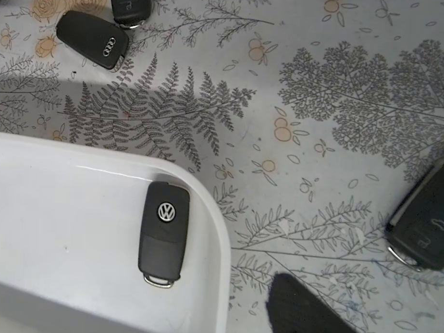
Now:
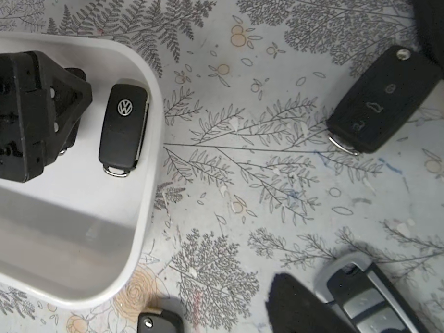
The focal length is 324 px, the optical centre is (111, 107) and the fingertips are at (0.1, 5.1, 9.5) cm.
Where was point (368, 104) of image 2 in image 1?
[433, 221]
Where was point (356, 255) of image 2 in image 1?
out of view
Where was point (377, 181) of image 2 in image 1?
[439, 295]
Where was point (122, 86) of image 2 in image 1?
[161, 185]
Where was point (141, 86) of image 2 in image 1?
[183, 188]
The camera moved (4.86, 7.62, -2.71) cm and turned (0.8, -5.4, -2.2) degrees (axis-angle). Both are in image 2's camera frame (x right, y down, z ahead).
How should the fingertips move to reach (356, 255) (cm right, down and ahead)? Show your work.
Match in image 1: out of view, so can't triangulate
Estimated depth ≈ 20.0 cm
Right of the camera ≈ 15.2 cm
Down from the camera ≈ 8.5 cm
From the fingertips = (right, down, depth) - fingertips = (15.2, 8.5, 20.0) - (0.1, 5.1, 9.5) = (15.1, 3.4, 10.5) cm
Between the fingers? no
